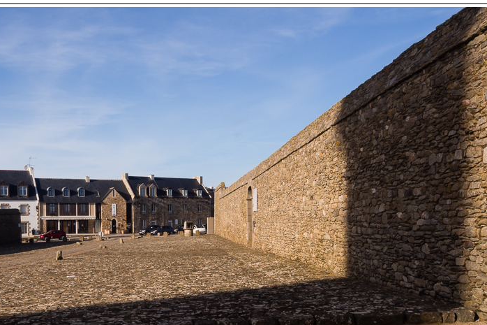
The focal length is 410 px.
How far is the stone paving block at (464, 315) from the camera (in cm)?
501.2
